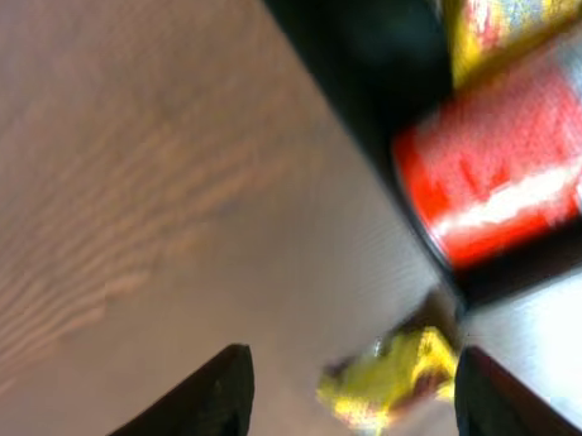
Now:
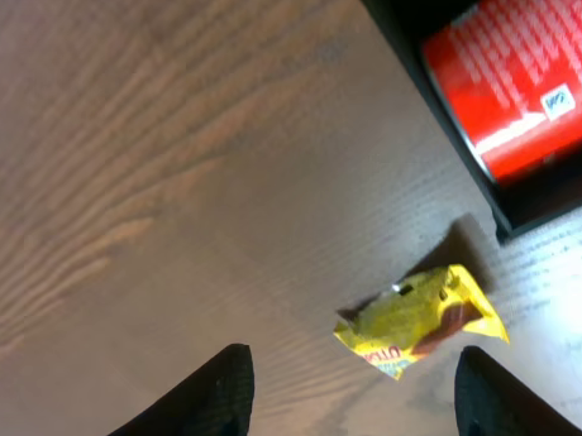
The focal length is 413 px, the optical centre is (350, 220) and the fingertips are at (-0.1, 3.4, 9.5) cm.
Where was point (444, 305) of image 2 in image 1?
[418, 368]
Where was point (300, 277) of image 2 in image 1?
[288, 335]
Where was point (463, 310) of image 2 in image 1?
[435, 373]
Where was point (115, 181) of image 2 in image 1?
[120, 235]
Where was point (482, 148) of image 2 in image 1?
[439, 237]
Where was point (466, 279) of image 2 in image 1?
[437, 346]
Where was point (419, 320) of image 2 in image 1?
[394, 381]
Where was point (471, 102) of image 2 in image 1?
[430, 198]
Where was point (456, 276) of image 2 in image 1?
[428, 342]
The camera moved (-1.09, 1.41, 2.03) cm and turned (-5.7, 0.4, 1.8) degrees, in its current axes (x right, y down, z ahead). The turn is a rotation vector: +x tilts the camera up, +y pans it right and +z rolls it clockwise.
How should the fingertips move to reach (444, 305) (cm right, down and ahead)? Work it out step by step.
Match in image 1: (418, 368)
Lens distortion: small
Without the rotation = (418, 368) rotated by (5.7, -0.4, -1.8) degrees = (417, 321)
Parallax in x = 417 - 444 = -27 px
Pixels from centre = 417 - 350 = 67 px
Depth = (focal length × move right - pixels from centre × move ahead) / parallax = (413 × (-1.09) - 67 × 2.03) / (-27) = (-450.17 - 136.01) / (-27) = -586.18 / (-27) = 21.7 cm
Right of the camera = (x - centre x) × depth / focal length = (444 - 350) × 21.7 / 413 = 4.9 cm
Down from the camera = (y - centre y) × depth / focal length = (305 - 220) × 21.7 / 413 = 4.5 cm
From the fingertips = (right, down, depth) - fingertips = (4.9, 4.5, 21.7) - (-0.1, 3.4, 9.5) = (5.0, 1.1, 12.2) cm
Between the fingers? no
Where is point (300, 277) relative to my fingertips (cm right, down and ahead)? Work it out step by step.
Match in image 1: (288, 335)
Lens distortion: small, but the parallax is too slight for a reliable depth
Depth by eye ≈ 26.9 cm
Right of the camera = (x - centre x) × depth / focal length = (300 - 350) × 26.9 / 413 = -3.3 cm
Down from the camera = (y - centre y) × depth / focal length = (277 - 220) × 26.9 / 413 = 3.7 cm
From the fingertips = (right, down, depth) - fingertips = (-3.3, 3.7, 26.9) - (-0.1, 3.4, 9.5) = (-3.2, 0.3, 17.4) cm
Between the fingers? no
